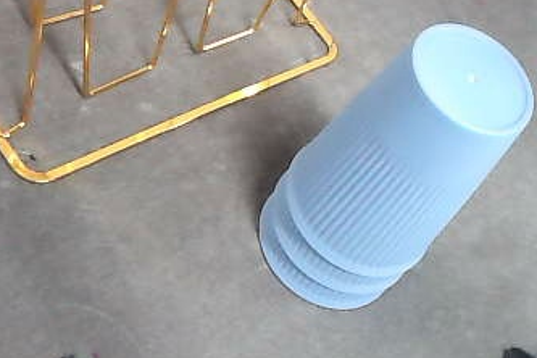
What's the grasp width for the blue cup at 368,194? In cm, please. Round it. 7 centimetres
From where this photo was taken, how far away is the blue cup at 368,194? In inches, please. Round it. 13 inches
